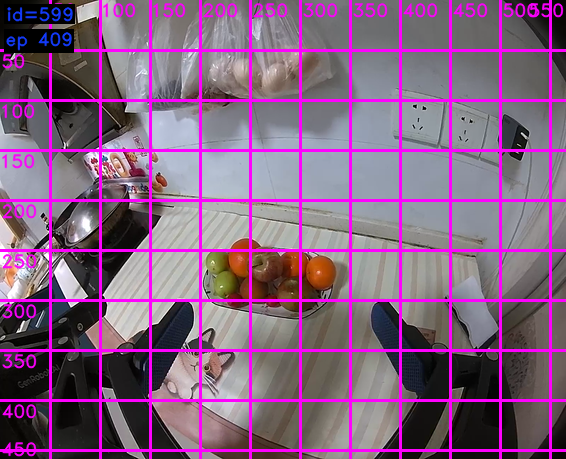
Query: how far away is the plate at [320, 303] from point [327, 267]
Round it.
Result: 7 centimetres
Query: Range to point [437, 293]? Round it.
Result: 37 centimetres
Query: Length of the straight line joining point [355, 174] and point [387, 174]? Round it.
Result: 7 centimetres
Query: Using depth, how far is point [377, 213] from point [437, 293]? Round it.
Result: 23 centimetres
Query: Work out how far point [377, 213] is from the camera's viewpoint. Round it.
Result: 46 centimetres
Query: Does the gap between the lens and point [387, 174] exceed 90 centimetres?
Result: no
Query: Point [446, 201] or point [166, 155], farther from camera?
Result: point [166, 155]
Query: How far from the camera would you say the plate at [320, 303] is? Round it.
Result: 39 centimetres
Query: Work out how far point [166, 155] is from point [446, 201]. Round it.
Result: 75 centimetres
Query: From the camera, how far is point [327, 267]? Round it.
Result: 38 centimetres
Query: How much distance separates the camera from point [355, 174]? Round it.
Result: 41 centimetres
